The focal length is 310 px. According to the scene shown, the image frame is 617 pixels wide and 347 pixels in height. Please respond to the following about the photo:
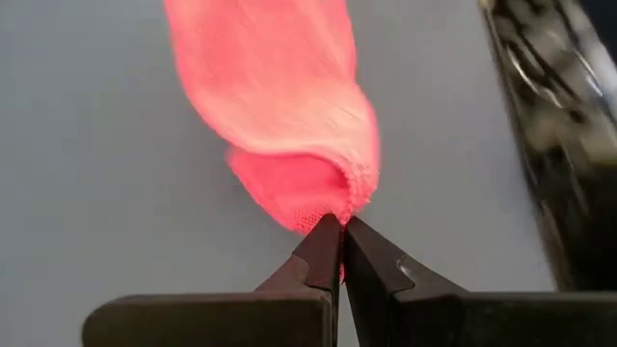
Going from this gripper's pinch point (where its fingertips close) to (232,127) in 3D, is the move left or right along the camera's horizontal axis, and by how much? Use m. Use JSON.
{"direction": "left", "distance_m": 0.042}

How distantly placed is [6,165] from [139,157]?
103 millimetres

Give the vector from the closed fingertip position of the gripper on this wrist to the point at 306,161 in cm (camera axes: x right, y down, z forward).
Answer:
(-1.2, -2.5, 1.3)

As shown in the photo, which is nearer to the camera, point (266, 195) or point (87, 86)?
point (266, 195)

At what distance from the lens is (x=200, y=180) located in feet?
0.96

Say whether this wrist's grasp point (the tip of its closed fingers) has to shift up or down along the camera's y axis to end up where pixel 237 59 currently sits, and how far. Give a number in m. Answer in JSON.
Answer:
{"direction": "up", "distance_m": 0.067}

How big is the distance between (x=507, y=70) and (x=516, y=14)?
100 millimetres

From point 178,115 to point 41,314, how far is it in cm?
19.7

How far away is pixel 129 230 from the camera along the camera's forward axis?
26.0 cm

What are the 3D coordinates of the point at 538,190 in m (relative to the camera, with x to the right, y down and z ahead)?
(0.266, 0.016, 0.362)

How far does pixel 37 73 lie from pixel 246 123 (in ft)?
1.04

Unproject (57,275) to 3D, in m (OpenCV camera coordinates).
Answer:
(-0.194, 0.075, 0.235)

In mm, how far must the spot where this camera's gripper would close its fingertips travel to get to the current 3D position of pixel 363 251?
33

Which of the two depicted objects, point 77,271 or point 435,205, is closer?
point 77,271

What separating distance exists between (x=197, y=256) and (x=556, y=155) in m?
0.41

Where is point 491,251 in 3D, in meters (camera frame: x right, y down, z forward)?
(0.186, 0.077, 0.320)

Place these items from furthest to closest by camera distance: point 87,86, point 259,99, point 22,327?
point 87,86 > point 22,327 > point 259,99

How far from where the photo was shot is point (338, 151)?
0.12m

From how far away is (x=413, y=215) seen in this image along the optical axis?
0.32 meters

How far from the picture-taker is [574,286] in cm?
31.9

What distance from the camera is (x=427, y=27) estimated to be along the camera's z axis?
0.46 metres

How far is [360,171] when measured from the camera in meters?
0.12

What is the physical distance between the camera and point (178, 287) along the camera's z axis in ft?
0.81

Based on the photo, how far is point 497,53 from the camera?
452mm

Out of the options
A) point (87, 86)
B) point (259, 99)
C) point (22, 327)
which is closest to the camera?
point (259, 99)

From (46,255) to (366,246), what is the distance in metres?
0.28

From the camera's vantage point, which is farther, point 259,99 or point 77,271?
point 77,271
